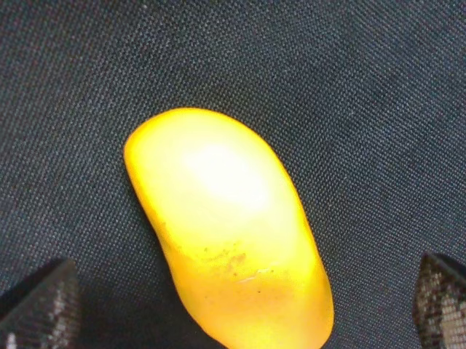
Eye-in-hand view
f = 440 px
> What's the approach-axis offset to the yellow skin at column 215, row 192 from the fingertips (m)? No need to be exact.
0.04 m
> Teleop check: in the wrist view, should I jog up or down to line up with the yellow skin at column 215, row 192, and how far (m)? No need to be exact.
0.01 m up
